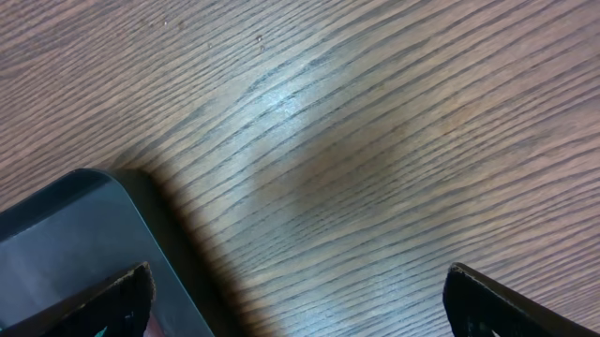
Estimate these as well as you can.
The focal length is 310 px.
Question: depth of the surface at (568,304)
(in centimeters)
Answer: In camera coordinates, the surface at (568,304) has a depth of 20.9 centimeters.

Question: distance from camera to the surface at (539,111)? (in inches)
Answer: Measured from the camera, the surface at (539,111) is 7.5 inches away.

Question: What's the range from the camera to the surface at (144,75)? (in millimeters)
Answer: The range from the camera to the surface at (144,75) is 200 millimeters.

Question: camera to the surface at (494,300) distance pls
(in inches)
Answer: The distance from the camera to the surface at (494,300) is 2.8 inches.

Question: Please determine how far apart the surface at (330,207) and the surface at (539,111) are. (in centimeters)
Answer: As the crow flies, the surface at (330,207) to the surface at (539,111) is 14.6 centimeters.

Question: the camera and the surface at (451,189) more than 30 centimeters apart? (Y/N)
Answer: N

